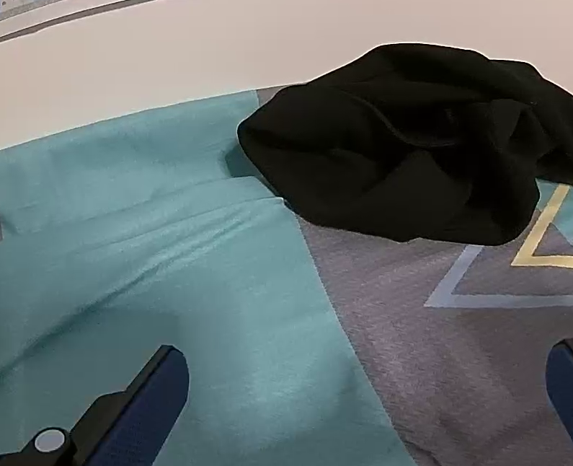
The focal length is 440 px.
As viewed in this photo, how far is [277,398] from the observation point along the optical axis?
157 millimetres

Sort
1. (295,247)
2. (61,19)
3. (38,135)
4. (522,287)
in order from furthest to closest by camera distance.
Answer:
(38,135) → (61,19) → (295,247) → (522,287)

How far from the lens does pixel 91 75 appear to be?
0.323 m

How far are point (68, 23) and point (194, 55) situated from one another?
109 mm

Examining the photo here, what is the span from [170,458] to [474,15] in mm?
407

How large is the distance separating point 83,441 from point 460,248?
0.178m

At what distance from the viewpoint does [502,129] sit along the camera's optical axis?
18.5 centimetres

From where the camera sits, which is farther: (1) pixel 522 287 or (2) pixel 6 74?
(2) pixel 6 74

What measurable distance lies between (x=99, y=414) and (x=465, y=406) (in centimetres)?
11.9

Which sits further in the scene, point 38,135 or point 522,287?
point 38,135

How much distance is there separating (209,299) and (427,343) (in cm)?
10.0

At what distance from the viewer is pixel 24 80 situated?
30.9 centimetres

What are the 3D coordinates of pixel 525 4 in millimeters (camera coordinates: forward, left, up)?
(346, -226, 225)

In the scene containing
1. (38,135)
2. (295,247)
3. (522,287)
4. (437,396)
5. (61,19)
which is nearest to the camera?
(437,396)

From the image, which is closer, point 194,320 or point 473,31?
point 194,320

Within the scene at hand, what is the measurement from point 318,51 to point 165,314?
0.815 ft

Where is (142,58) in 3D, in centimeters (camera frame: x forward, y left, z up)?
(32.3, 11.9, 13.6)

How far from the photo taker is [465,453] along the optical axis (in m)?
0.126

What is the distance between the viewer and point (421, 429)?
0.137m

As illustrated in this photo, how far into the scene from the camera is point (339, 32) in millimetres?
337

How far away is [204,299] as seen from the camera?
204mm

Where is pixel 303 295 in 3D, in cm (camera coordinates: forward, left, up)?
(19.4, -0.7, -2.7)

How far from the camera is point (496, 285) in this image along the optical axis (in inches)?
6.99
